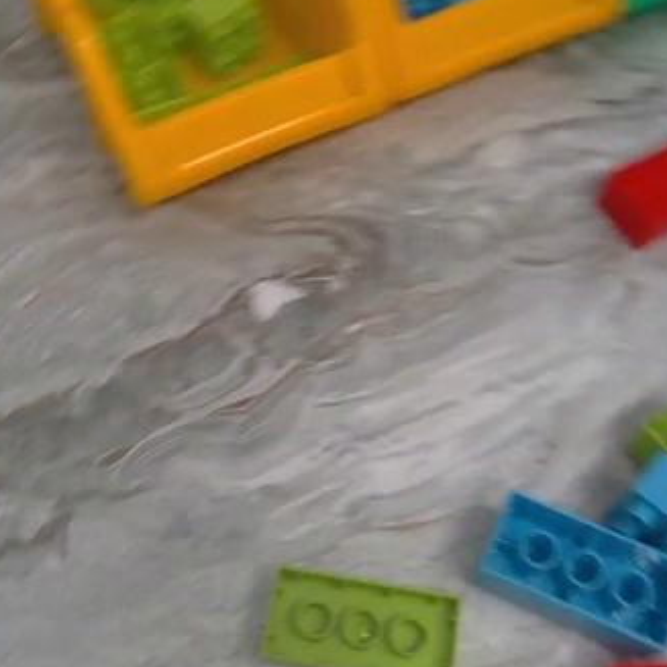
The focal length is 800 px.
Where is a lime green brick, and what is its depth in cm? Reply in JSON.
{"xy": [221, 17], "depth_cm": 36.3}
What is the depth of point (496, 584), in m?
0.27
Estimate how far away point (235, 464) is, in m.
0.31
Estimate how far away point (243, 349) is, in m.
0.33
